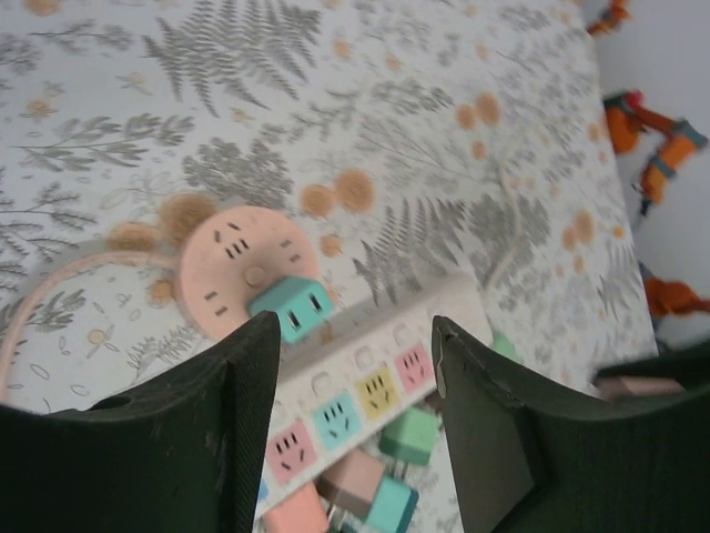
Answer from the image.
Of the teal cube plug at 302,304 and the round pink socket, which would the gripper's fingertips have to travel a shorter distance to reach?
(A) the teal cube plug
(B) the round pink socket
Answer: A
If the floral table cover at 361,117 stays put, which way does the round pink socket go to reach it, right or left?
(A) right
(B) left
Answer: A
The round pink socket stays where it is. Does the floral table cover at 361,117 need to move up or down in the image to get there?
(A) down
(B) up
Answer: A
